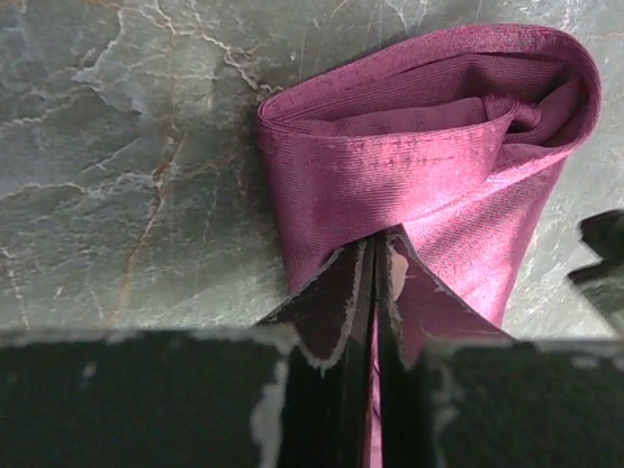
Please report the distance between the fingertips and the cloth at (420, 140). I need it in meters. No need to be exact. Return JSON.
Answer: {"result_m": 0.04}
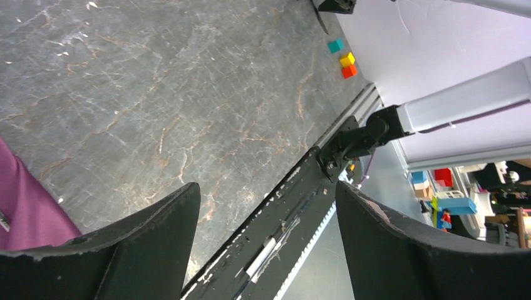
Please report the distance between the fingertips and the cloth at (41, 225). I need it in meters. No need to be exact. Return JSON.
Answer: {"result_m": 0.21}
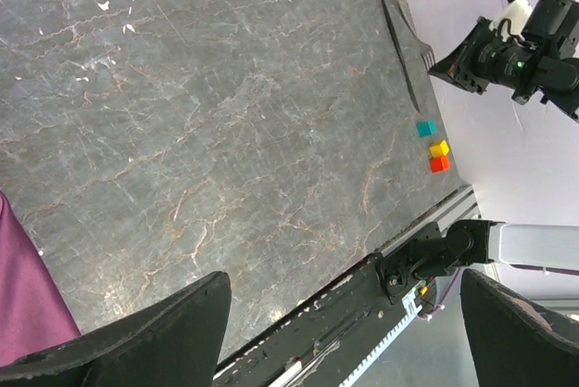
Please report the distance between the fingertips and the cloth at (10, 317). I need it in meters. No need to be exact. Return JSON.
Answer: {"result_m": 0.26}
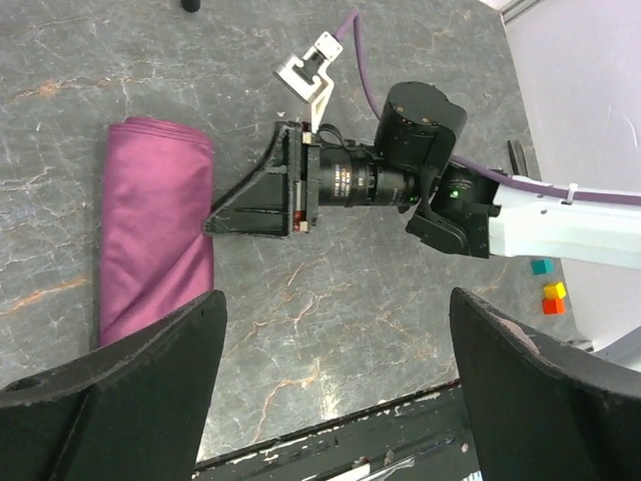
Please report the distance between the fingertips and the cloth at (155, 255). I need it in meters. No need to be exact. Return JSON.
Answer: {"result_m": 0.27}
